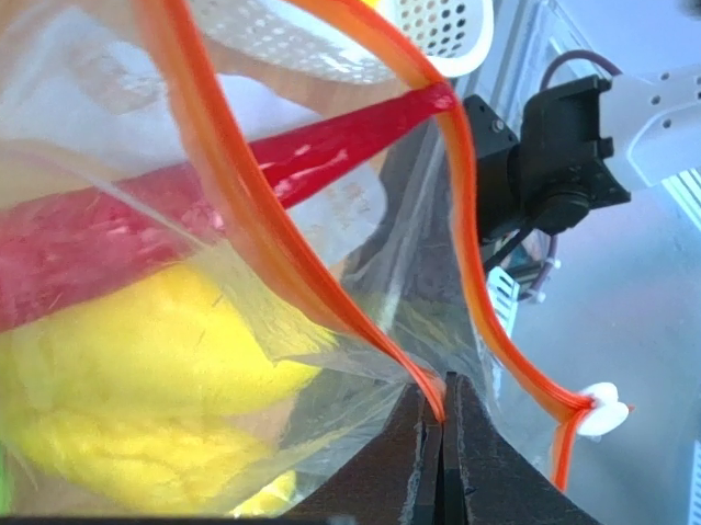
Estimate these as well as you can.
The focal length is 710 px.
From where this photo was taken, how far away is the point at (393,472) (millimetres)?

~91 mm

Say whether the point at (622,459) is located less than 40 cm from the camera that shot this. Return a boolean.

False

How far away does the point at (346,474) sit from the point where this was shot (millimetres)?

~91 mm

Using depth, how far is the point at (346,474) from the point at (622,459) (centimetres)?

~63.7 cm

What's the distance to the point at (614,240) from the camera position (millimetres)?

~726 mm

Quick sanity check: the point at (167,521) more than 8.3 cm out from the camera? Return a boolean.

False

